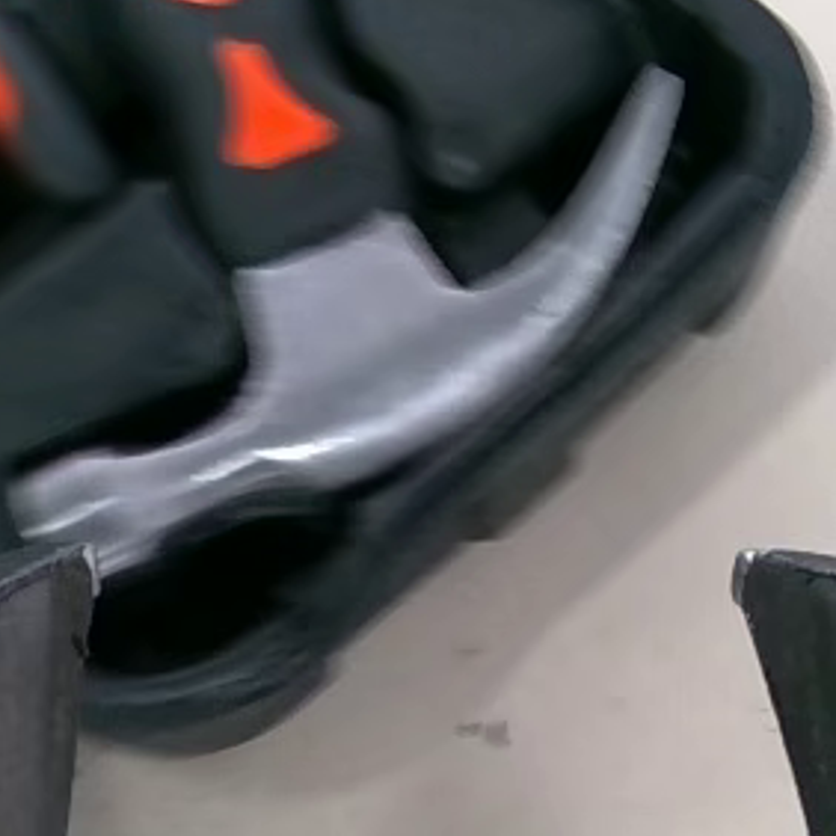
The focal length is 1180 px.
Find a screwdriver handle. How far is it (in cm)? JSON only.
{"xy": [286, 155], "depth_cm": 16.8}
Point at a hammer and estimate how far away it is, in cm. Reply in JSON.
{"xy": [377, 360], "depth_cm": 15.2}
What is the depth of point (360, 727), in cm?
15.9
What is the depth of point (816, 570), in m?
0.091
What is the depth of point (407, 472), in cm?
14.9
